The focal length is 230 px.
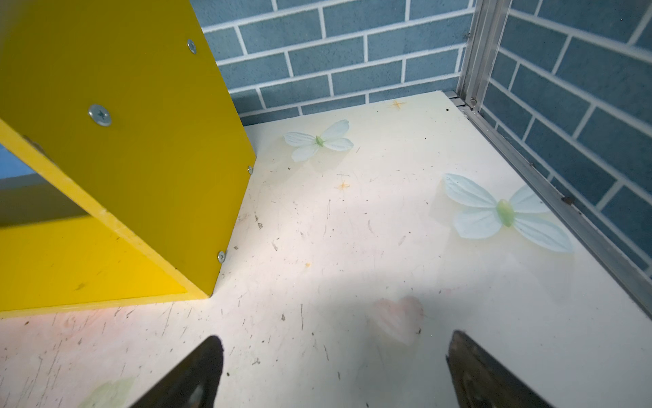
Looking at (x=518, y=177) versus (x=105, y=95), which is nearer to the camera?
(x=105, y=95)

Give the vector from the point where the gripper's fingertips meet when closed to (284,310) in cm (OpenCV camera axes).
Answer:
(-3.6, 2.4, 8.9)

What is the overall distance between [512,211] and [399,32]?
0.30 meters

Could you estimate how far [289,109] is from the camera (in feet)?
1.41

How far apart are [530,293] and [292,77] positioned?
40.8 cm

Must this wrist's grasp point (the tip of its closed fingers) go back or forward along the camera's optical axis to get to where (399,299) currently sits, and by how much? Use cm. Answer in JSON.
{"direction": "forward", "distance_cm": 8.2}

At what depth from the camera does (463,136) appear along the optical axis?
30.5cm

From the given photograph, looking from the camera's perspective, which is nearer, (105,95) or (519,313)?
(105,95)

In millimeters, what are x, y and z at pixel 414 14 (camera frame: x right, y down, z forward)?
(130, -277, 346)

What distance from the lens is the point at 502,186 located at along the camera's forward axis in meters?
0.24

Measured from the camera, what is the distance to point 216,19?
0.33 metres

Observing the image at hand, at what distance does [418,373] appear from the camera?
14.5 centimetres

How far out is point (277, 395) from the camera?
0.15 m

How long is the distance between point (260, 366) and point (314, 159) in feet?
0.76

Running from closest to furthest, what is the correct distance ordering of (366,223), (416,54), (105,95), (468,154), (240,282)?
1. (105,95)
2. (240,282)
3. (366,223)
4. (468,154)
5. (416,54)

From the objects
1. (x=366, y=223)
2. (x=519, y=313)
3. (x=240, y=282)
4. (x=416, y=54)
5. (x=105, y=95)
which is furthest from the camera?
(x=416, y=54)

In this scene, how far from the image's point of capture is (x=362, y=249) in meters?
0.21

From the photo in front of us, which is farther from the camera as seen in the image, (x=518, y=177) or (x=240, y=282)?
(x=518, y=177)

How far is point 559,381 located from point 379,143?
0.884 feet

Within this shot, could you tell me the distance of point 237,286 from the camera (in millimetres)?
205

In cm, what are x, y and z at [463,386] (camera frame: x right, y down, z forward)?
(4.9, 6.0, 8.3)

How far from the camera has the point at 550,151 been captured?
29.4cm

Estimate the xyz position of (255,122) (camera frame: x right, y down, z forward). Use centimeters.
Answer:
(-14.1, -15.8, 44.3)

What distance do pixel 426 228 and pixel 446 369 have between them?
10.9 cm

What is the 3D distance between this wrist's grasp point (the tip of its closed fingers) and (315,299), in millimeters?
94

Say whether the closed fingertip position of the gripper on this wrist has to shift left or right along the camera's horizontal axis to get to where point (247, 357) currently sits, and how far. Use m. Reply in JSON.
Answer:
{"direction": "left", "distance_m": 0.060}

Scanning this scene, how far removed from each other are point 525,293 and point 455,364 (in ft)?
0.41
